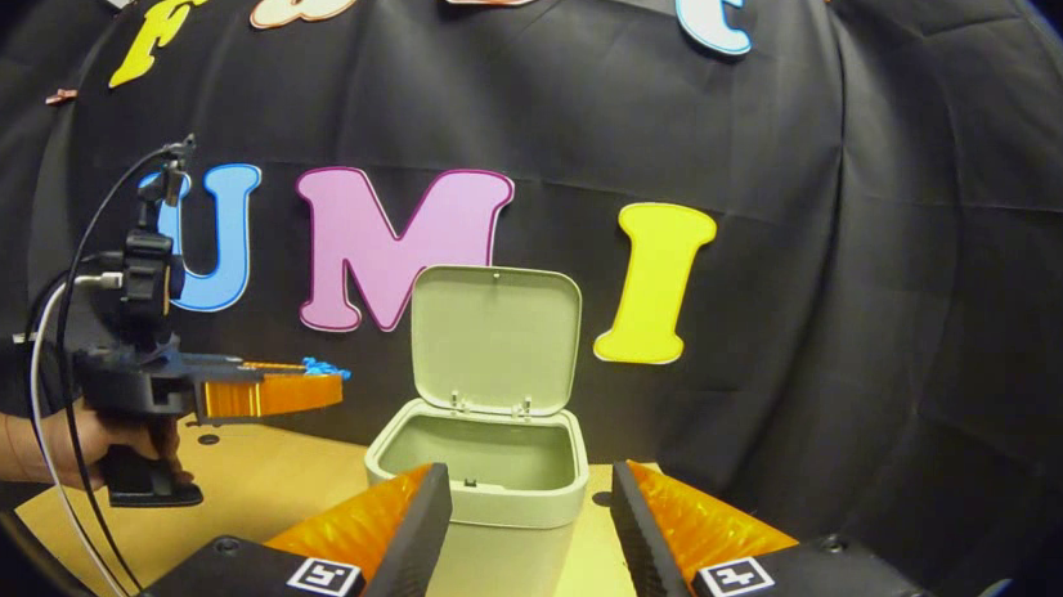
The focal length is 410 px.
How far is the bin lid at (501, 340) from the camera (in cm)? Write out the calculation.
Real span ≈ 19.4 cm
Edge pixels: (411, 335), (577, 345)
Apparent span = √((577 − 411)² + (345 − 335)²) = 166 px
Distance = focal length × real span / apparent span = 410 × 19.4 / 166 = 47.9 cm
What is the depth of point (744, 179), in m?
0.587
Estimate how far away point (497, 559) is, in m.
0.303
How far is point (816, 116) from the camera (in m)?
0.550
